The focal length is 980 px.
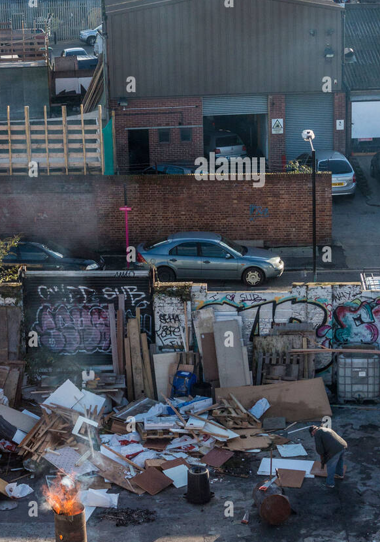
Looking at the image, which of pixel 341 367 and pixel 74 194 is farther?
pixel 74 194

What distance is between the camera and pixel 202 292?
1832 cm

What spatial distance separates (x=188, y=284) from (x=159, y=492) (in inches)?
182

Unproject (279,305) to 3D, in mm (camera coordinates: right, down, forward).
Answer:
(1673, 650, 18213)

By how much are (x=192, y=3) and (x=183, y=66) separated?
77.2 inches

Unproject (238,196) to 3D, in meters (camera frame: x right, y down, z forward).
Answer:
(1.30, -2.00, 26.00)

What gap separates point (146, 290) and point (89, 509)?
517cm

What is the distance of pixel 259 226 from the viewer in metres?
26.2

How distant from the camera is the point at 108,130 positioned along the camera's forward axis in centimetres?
2948

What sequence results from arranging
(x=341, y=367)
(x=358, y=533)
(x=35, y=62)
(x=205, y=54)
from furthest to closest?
(x=35, y=62), (x=205, y=54), (x=341, y=367), (x=358, y=533)

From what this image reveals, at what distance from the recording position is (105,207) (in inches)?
1021

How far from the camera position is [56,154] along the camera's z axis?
26.4m

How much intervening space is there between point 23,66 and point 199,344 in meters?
22.4

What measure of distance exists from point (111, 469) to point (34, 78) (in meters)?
25.1

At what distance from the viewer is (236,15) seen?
30.0 m

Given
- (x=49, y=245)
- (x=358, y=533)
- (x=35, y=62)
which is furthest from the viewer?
(x=35, y=62)

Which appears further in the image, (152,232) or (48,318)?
(152,232)

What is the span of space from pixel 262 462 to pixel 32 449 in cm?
368

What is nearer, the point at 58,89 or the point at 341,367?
the point at 341,367

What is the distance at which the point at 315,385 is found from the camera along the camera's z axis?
1738 cm

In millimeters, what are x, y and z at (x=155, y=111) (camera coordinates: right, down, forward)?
(-1080, -4998, 30367)

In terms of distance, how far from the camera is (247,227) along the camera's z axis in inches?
1032

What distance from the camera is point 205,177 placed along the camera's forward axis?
84.4 feet
